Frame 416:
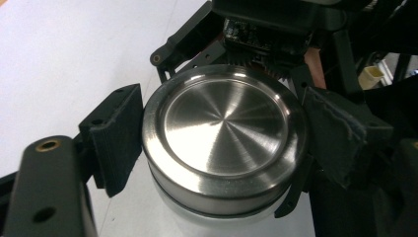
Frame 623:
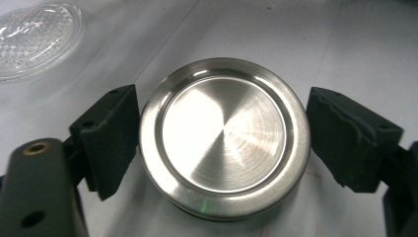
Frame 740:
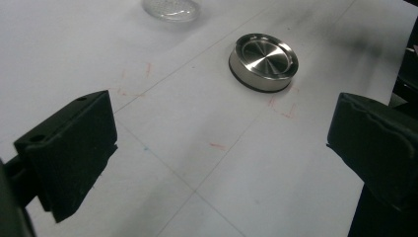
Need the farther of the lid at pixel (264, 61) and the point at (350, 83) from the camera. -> the point at (350, 83)
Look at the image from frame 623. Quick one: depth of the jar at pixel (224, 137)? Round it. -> 0.08 metres
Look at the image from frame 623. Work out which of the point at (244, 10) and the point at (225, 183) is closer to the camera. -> the point at (225, 183)
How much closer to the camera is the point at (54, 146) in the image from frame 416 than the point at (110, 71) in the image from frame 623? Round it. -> 0.05 metres
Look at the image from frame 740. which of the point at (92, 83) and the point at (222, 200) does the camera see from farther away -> the point at (92, 83)
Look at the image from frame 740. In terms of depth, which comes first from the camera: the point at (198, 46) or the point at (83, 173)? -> the point at (83, 173)
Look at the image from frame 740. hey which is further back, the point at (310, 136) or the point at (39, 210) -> the point at (310, 136)
